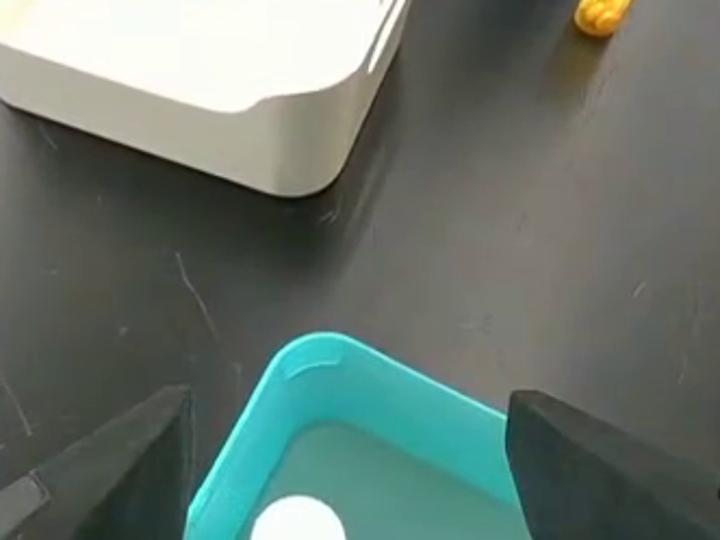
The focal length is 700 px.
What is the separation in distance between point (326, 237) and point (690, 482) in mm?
245

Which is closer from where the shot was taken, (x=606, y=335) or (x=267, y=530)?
(x=267, y=530)

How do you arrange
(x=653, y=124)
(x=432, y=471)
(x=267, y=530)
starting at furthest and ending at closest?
(x=653, y=124)
(x=432, y=471)
(x=267, y=530)

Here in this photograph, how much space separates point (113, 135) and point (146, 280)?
0.220 feet

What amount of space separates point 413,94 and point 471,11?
0.06m

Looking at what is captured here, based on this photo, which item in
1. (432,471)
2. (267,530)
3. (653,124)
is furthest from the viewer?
(653,124)

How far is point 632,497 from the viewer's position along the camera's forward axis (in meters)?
0.08

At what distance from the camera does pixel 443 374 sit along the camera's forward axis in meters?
0.29

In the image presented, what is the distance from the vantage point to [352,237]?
1.028 ft

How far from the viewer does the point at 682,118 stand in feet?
1.15

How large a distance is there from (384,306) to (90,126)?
0.509 ft

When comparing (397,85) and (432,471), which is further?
(397,85)

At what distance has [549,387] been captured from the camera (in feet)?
0.96

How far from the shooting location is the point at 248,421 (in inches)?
8.16

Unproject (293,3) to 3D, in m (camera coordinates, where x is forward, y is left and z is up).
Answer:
(0.355, 0.034, 0.134)

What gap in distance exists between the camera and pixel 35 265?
303 mm

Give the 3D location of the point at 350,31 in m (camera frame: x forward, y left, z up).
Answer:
(0.351, 0.006, 0.117)

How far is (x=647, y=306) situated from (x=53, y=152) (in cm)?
27.6

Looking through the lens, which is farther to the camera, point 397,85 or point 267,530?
point 397,85

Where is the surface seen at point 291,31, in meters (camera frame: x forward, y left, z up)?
(0.349, 0.035, 0.118)

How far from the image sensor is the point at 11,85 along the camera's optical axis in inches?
11.89

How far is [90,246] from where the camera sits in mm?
307

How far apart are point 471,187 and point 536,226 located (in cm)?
3.4
